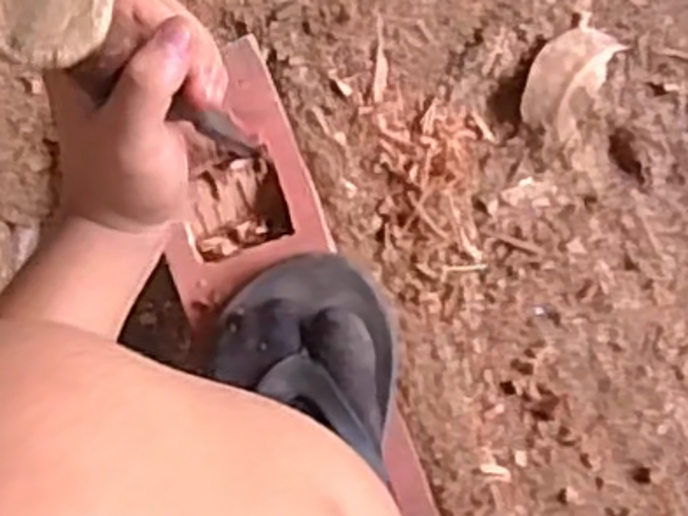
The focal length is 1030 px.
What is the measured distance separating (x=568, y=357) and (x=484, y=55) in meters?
0.19

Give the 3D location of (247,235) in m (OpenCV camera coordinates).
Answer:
(-0.057, -0.014, 0.610)

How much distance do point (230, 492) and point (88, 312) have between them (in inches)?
9.54

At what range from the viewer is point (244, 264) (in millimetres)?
604

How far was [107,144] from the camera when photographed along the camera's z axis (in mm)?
390

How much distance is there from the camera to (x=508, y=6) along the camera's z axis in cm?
63.8

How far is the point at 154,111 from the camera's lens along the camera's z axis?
0.39 meters

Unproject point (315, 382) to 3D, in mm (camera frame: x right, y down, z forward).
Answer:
(-16, 65, 559)

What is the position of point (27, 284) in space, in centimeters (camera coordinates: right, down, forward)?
(-13.1, 1.2, 41.6)

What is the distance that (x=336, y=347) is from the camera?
56.5 cm

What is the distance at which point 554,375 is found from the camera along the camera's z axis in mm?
657

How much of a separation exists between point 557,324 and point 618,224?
2.75 inches

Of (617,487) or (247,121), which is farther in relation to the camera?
(617,487)

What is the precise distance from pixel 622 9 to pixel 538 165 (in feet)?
0.35

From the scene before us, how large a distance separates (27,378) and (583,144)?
51.5 cm

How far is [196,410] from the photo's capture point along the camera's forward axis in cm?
22.5

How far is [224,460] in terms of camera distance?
213 millimetres

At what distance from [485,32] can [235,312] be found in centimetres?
23.0

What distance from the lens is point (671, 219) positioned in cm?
65.3
